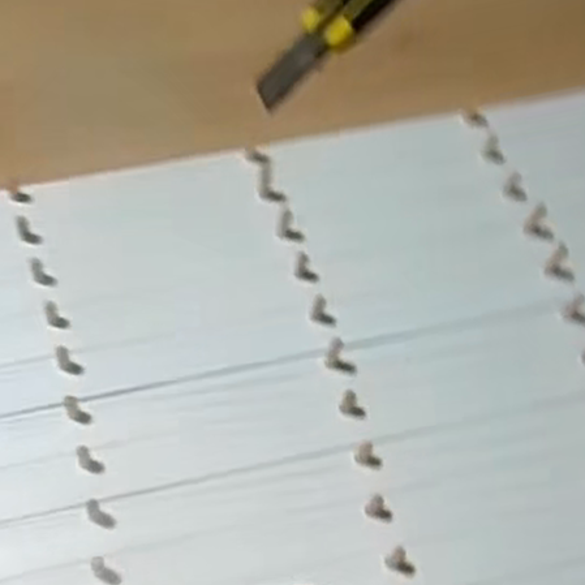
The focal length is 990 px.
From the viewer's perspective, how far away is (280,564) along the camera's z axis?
45.4cm

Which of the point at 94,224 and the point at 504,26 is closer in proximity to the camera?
the point at 94,224

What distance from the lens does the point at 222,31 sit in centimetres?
69.7

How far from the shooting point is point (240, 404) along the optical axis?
0.483 metres

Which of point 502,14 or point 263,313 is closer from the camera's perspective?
point 263,313

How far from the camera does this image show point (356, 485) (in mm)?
471

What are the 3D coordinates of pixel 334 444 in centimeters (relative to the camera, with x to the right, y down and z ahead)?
(2.0, 7.4, 47.7)

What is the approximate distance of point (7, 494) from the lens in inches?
17.90

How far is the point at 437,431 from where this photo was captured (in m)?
0.529

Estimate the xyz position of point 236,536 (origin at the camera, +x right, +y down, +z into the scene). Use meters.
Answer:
(-0.026, 0.113, 0.455)

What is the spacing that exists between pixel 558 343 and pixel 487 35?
0.266 m

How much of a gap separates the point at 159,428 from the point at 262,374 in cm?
5.8

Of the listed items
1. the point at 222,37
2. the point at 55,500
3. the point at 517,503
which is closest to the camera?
the point at 55,500

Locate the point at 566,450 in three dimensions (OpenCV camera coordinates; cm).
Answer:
(13.8, 8.0, 50.2)

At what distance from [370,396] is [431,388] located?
3.3 cm

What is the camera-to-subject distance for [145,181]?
0.537m

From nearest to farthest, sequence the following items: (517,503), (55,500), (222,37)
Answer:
(55,500), (517,503), (222,37)

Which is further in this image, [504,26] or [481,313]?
[504,26]

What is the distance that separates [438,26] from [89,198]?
286mm

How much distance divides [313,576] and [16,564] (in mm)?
135

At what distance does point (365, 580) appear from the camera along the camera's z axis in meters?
0.456

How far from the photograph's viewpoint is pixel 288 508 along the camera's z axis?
1.522 feet

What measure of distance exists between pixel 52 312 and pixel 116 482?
0.302ft
